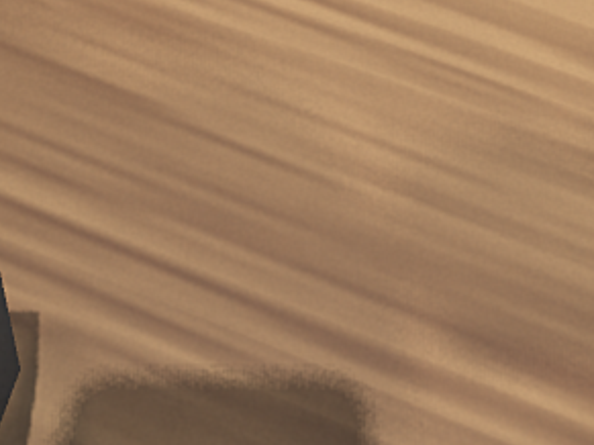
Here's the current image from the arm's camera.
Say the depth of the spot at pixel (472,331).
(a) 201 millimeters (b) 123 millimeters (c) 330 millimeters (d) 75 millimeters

b

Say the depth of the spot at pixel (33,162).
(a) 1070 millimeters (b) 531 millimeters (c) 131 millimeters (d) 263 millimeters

c

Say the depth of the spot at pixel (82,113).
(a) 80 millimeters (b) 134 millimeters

b

